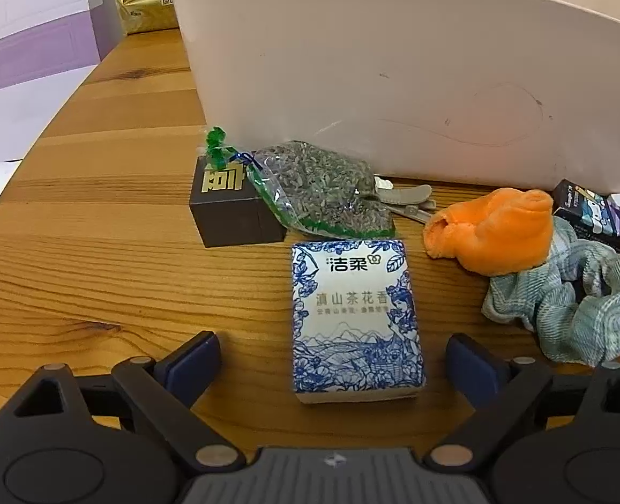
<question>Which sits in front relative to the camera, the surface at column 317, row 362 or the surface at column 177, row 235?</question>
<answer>surface at column 317, row 362</answer>
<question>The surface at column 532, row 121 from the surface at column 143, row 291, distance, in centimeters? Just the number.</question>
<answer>19.9</answer>
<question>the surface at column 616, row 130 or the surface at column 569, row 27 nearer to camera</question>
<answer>surface at column 569, row 27</answer>
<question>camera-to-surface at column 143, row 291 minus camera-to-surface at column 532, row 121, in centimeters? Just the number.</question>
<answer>2.4</answer>
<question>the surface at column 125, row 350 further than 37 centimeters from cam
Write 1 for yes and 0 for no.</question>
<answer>0</answer>
